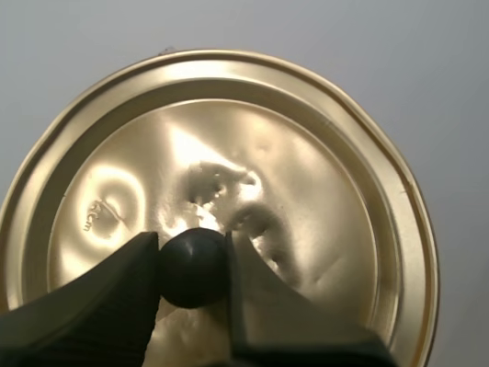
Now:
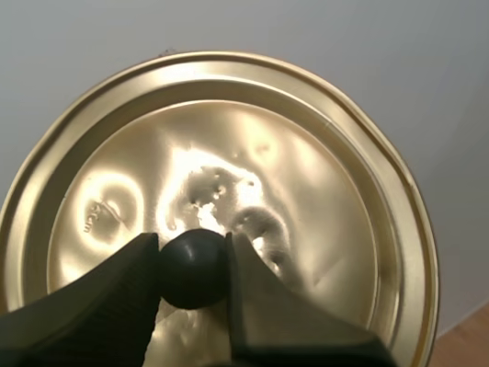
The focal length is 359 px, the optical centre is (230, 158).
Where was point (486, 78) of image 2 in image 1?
out of view
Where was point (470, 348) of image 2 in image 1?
out of view
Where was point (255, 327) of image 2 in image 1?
on the gripper
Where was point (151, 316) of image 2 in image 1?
on the gripper
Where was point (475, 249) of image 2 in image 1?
out of view
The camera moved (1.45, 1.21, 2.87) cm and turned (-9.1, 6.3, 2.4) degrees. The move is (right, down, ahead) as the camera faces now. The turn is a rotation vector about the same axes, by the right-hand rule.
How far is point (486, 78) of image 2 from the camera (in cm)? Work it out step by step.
In image 1: out of view, so can't triangulate
Depth: about 35.6 cm
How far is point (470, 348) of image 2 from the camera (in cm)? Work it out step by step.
In image 1: out of view, so can't triangulate
Depth: about 48.6 cm
